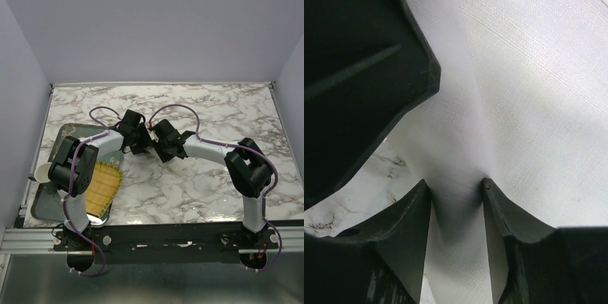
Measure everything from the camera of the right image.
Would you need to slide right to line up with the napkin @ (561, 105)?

yes

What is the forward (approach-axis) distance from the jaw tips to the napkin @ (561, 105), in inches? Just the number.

1.4

